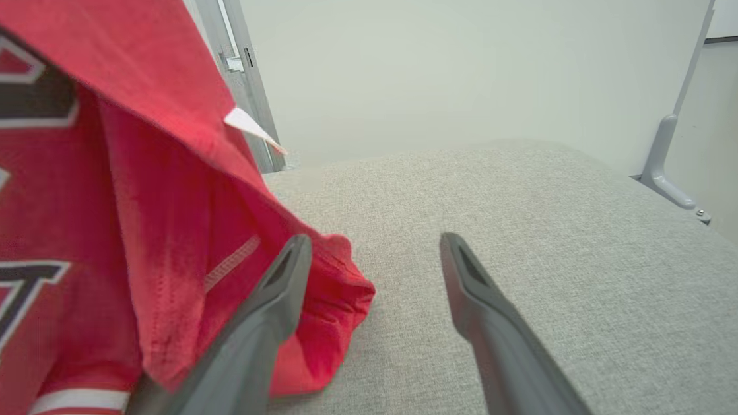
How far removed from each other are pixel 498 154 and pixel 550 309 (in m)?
0.247

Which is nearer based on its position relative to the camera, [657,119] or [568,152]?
[568,152]

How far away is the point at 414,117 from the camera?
0.710 m

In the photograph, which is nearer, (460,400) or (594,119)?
(460,400)

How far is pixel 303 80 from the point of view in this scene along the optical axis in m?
0.643

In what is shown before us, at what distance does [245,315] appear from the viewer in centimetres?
7.6

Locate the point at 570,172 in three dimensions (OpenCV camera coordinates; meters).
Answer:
(0.223, -0.038, 0.361)

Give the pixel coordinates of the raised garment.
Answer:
[107,212]

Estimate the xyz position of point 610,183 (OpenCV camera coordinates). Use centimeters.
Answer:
(25.0, -2.4, 33.5)

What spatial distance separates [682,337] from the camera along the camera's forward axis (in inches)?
7.44

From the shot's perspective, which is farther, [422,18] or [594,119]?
[594,119]

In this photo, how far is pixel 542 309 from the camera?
8.34 inches

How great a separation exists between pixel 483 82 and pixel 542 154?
34.7 cm

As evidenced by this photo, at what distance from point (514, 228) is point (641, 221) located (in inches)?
4.40

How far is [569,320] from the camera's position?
204mm

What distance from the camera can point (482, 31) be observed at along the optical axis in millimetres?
635

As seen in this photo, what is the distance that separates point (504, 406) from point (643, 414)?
163mm

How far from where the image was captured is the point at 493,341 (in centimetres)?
7.2
